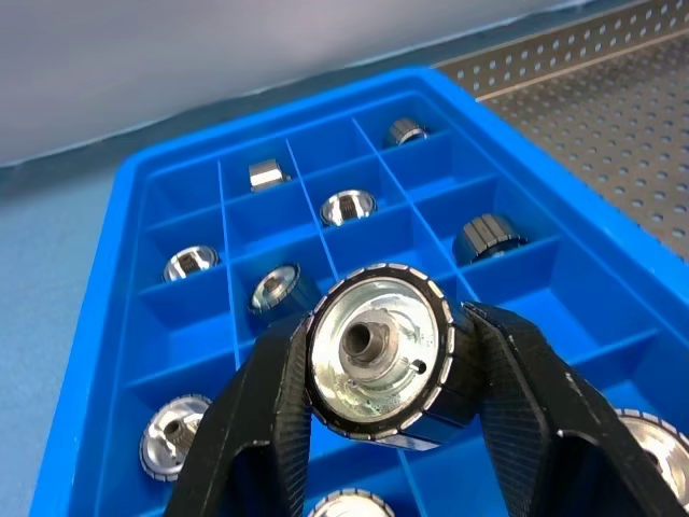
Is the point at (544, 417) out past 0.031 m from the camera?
yes

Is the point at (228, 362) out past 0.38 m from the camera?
no

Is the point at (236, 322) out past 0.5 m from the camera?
no

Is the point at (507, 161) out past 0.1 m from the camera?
yes

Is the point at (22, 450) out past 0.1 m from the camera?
yes

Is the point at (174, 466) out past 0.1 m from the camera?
yes

